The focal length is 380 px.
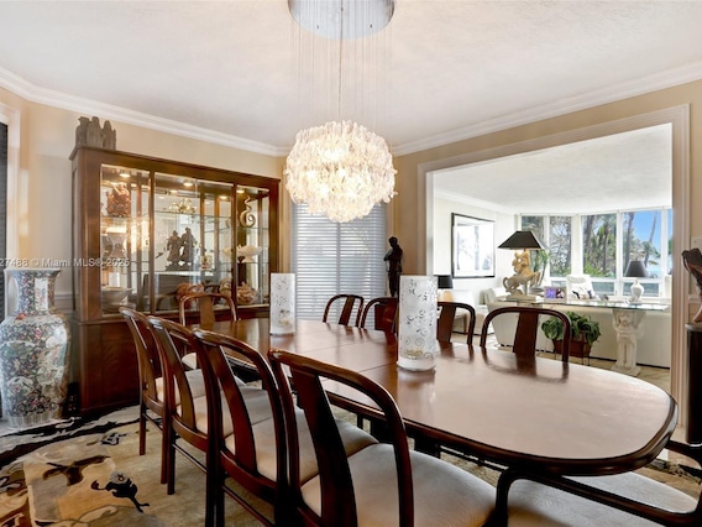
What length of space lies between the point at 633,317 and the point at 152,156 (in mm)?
5394

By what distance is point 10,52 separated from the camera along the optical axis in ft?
8.62

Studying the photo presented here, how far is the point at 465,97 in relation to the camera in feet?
10.3

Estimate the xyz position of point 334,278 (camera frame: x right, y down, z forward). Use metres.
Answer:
(-0.19, 0.19, 4.56)

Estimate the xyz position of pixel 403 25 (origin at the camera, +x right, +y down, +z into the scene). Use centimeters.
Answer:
(31, -137, 220)

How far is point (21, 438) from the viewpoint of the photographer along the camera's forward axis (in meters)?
2.67

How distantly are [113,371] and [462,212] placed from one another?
6.48 meters

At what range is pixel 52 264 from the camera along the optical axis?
3.27 metres

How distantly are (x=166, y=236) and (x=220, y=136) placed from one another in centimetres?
129

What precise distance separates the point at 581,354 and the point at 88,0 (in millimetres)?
5690

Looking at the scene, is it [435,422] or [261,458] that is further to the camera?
[261,458]

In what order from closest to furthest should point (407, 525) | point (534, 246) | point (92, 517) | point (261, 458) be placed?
1. point (407, 525)
2. point (261, 458)
3. point (92, 517)
4. point (534, 246)

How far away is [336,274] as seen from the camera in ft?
14.9

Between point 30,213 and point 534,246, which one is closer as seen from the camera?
point 30,213

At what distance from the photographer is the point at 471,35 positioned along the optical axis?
2.28m

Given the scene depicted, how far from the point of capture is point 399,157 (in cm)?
448

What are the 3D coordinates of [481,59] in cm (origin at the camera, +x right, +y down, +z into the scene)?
(89, -137, 255)

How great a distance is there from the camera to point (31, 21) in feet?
7.52

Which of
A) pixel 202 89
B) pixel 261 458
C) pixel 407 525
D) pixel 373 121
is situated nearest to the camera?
pixel 407 525

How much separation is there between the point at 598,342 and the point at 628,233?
501 centimetres

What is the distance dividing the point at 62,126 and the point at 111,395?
2.26 meters

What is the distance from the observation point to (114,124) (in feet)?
11.7

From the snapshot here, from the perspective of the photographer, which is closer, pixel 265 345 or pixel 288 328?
pixel 265 345
